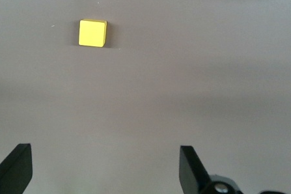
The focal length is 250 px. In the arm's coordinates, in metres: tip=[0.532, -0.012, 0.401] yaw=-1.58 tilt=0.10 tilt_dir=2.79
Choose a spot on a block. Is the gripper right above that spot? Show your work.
Block: pixel (91, 33)
Spot straight below the gripper: (123, 49)
Offset right in the image ≈ -0.062 m
Offset up in the image ≈ 0.041 m
Image right, in the arm's axes = (cos(yaw), sin(yaw)) = (cos(-1.58), sin(-1.58)) = (-0.009, -1.000)
Image up, in the arm's axes = (-sin(yaw), cos(yaw)) = (1.000, -0.009)
Move = offset right × image right + offset up × image up = -0.062 × (-0.009, -1.000) + 0.041 × (1.000, -0.009) = (0.042, 0.062) m
New position = tip + move = (0.532, -0.012) + (0.042, 0.062) = (0.574, 0.050) m
Length of the move = √(0.042² + 0.062²) = 0.075 m
Lined up (within 0.02 m)? 0.075 ≥ 0.02, so no
